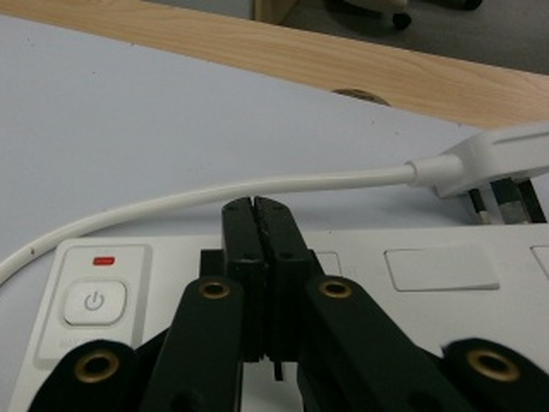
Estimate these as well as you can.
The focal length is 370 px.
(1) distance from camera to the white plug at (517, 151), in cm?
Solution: 12.7cm from the camera.
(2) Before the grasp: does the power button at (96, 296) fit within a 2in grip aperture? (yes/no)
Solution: yes
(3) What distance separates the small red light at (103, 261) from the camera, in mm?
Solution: About 116mm.
